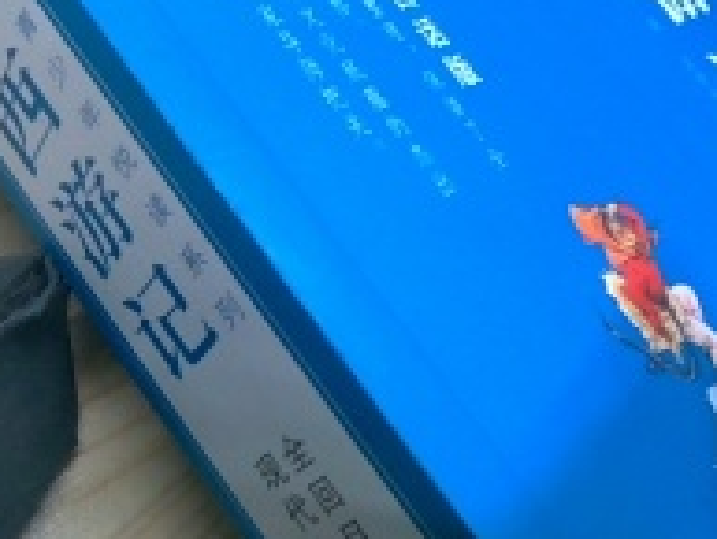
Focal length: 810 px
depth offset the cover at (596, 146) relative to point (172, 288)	23 millimetres
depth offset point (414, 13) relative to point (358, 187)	22 millimetres
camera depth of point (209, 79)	77 millimetres
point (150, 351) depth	82 millimetres
